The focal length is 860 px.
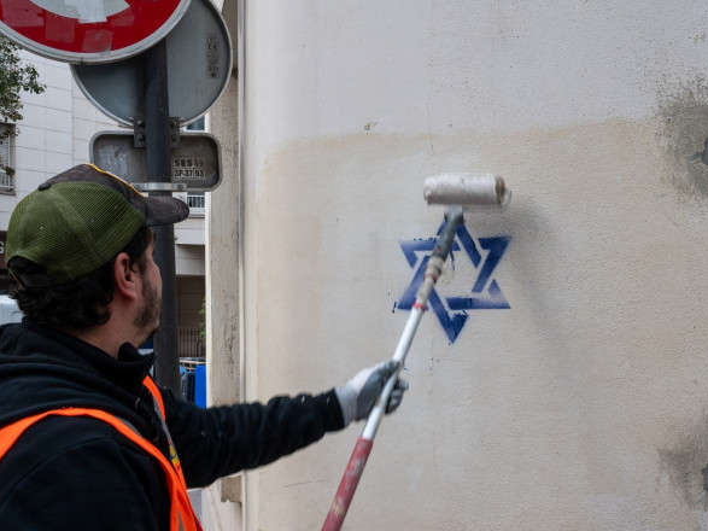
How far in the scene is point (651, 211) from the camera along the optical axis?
113 inches

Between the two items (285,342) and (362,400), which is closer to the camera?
(362,400)

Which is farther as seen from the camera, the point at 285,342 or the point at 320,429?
the point at 285,342

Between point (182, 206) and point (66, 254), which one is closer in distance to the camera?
point (66, 254)

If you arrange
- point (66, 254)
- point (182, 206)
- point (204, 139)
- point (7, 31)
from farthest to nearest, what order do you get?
1. point (204, 139)
2. point (7, 31)
3. point (182, 206)
4. point (66, 254)

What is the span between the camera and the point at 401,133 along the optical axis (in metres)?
3.21

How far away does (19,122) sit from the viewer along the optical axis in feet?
63.1

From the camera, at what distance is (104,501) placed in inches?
55.9

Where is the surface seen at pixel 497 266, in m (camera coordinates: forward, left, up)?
(3.04, -0.51, 0.00)

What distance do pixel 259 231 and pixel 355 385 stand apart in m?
1.16

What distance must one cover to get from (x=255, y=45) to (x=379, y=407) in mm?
1848

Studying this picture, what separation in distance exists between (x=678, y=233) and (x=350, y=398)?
126cm

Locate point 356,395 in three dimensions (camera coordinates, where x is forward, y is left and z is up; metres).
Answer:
(2.45, -0.01, -0.37)

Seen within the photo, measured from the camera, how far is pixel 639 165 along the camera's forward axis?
9.52 feet

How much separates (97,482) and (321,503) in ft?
6.48

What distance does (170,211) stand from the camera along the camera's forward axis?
6.43 feet

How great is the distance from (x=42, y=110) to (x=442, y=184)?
1862cm

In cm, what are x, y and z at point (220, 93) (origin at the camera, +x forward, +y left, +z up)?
(313, 49, 62)

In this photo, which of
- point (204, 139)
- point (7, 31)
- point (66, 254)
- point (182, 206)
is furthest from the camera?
point (204, 139)

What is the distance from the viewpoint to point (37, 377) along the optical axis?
158cm

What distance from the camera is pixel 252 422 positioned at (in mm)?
2377

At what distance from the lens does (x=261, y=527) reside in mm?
3447

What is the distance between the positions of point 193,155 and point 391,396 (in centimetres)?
130
